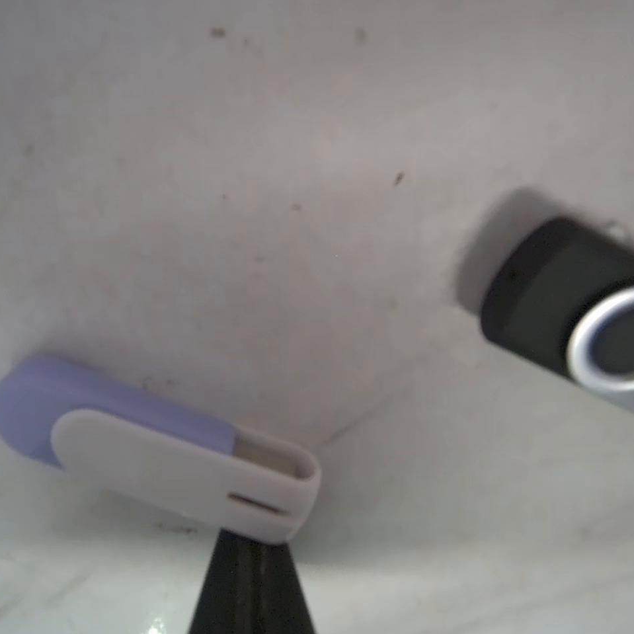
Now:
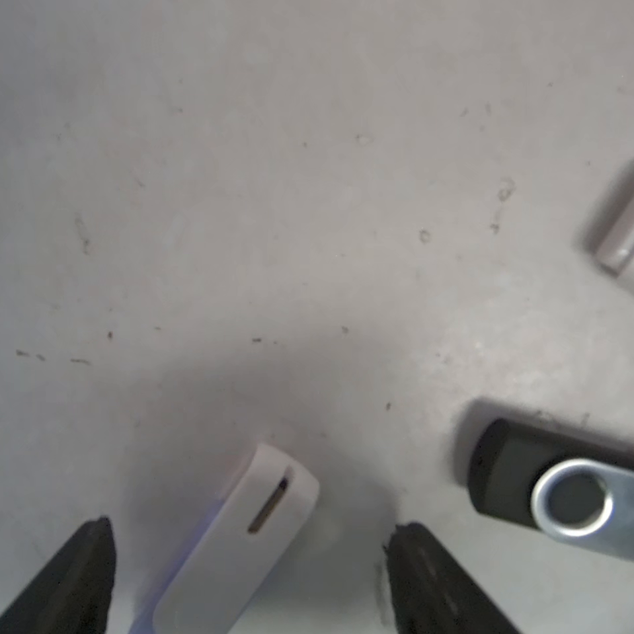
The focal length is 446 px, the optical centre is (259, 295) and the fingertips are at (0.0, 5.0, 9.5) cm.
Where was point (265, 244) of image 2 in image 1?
out of view
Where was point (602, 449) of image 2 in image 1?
out of view
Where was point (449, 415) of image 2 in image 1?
[482, 206]
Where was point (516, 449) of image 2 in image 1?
[573, 262]
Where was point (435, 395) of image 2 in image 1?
[471, 172]
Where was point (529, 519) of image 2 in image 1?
[557, 360]
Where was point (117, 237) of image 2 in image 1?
out of view
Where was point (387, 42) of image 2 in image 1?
out of view
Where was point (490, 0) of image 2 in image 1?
out of view
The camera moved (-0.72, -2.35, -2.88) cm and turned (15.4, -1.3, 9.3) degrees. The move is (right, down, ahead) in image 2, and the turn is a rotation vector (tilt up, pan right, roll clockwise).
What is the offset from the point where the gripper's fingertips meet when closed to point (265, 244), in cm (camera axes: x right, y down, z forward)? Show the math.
Same point in image 1: out of view, so can't triangulate
Depth by eye ~ 9.1 cm
Right of the camera = (x - centre x) * depth / focal length = (265 - 259) * 9.1 / 446 = 0.1 cm
Down from the camera = (y - centre y) * depth / focal length = (244 - 295) * 9.1 / 446 = -1.0 cm
From the fingertips = (right, down, depth) - fingertips = (0.1, -1.0, 9.1) - (0.0, 5.0, 9.5) = (0.1, -6.0, -0.4) cm
Between the fingers? no
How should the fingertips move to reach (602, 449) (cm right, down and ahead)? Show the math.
Same point in image 1: out of view, so can't triangulate
Depth by eye ~ 8.8 cm
Right of the camera = (x - centre x) * depth / focal length = (602 - 259) * 8.8 / 446 = 6.8 cm
Down from the camera = (y - centre y) * depth / focal length = (449 - 295) * 8.8 / 446 = 3.0 cm
From the fingertips = (right, down, depth) - fingertips = (6.8, 3.0, 8.8) - (0.0, 5.0, 9.5) = (6.8, -2.0, -0.7) cm
Between the fingers? no
